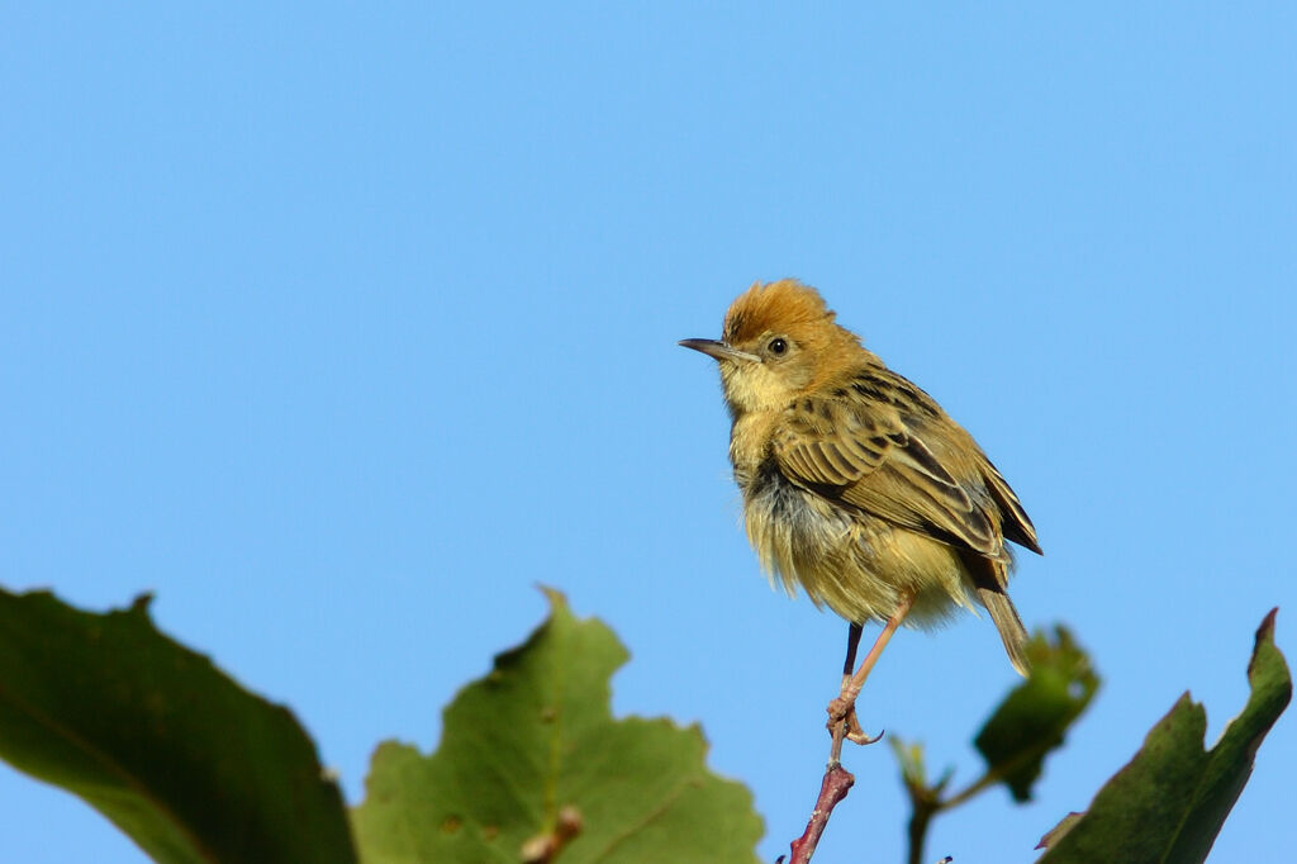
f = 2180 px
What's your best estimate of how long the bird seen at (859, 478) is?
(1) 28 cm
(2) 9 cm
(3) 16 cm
2
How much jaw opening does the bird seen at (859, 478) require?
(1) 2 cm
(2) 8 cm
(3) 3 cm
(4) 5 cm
4
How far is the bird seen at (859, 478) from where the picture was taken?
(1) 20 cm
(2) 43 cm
2
